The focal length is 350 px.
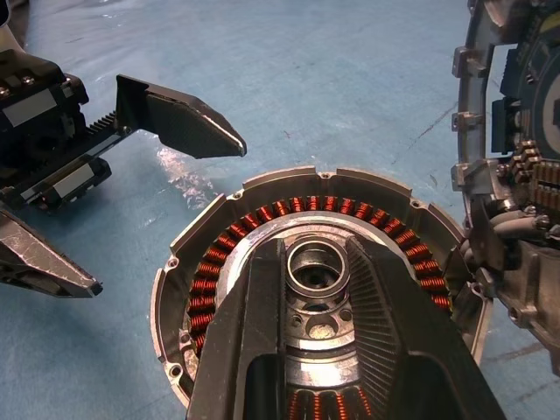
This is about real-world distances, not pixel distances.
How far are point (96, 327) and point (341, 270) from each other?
0.100 metres

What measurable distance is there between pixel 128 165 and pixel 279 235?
13.5 centimetres

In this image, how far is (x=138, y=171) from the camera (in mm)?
196

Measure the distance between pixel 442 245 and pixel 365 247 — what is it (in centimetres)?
2.7

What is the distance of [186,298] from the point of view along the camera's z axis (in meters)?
0.103

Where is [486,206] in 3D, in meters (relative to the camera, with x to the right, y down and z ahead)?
(0.049, -0.002, 0.080)

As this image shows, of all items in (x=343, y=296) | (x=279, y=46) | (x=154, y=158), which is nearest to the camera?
(x=343, y=296)

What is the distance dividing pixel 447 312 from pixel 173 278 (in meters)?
0.077

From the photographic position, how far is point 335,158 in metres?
0.180

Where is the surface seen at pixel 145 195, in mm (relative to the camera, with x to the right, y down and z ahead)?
(-69, -9, 181)

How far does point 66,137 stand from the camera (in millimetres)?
156

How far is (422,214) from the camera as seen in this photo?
0.342 ft

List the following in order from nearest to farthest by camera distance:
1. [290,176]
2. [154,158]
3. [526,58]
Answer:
[526,58] < [290,176] < [154,158]

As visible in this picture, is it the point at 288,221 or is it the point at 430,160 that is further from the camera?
the point at 430,160

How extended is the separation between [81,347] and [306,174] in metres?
0.105

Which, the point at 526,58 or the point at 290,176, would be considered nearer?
the point at 526,58

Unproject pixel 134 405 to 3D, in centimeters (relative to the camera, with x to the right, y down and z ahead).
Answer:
(-4.7, 6.3, 11.3)

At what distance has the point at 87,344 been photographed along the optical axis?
0.426 feet

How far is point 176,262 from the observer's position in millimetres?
101

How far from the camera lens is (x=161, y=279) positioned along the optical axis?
9.6cm

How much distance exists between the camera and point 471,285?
3.30 inches

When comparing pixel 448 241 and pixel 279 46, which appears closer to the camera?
pixel 448 241
